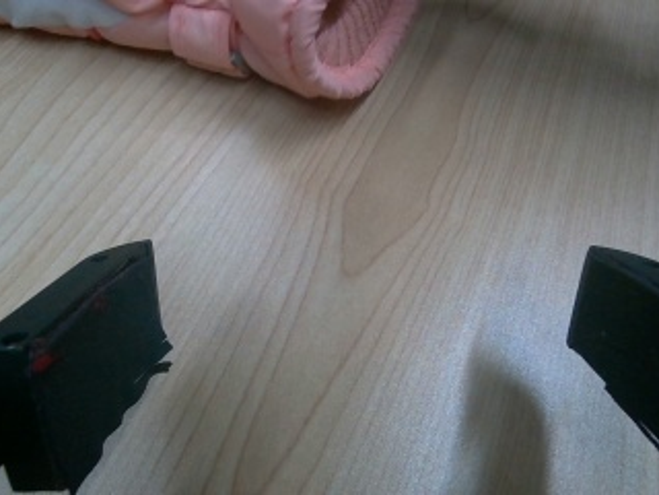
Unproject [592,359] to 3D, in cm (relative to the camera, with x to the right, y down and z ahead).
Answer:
(5.0, 2.2, 8.6)

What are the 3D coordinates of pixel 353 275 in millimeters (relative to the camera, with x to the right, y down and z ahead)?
(6, 7, 120)

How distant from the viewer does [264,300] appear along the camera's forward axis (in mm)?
116

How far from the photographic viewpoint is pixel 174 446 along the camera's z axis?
0.097 meters

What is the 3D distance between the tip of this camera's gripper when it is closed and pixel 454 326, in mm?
27

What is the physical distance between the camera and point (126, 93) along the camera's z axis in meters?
0.153

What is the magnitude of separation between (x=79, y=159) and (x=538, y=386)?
0.474 ft

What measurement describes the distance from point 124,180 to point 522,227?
0.119m

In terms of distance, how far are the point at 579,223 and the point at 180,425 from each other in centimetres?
12.1

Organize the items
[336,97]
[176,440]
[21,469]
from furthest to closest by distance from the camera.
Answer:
[336,97]
[176,440]
[21,469]

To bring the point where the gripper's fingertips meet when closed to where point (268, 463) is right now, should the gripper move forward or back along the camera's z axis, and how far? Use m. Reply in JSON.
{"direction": "back", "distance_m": 0.018}

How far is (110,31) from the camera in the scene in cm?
15.7

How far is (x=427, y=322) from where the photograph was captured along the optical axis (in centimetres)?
11.4

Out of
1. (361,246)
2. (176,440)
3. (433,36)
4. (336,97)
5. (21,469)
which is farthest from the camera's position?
(433,36)

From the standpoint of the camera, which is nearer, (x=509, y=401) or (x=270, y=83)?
(x=509, y=401)

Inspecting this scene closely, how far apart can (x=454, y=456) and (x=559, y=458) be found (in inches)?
0.92

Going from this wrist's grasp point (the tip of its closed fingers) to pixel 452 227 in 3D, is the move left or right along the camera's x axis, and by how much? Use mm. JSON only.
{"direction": "right", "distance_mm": 27}

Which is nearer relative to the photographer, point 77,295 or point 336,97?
point 77,295

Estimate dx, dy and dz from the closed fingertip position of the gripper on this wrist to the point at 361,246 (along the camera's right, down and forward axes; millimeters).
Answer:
(1, -8, 12)

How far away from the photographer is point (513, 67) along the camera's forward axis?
169mm

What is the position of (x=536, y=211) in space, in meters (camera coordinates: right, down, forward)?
(0.062, -0.011, 0.134)

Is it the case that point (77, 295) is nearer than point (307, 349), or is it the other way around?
point (77, 295)

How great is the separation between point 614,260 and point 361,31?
116mm

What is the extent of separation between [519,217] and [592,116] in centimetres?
5.6

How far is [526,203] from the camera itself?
135 millimetres

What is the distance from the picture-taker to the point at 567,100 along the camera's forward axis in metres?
0.160

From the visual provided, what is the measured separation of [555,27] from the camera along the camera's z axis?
182mm
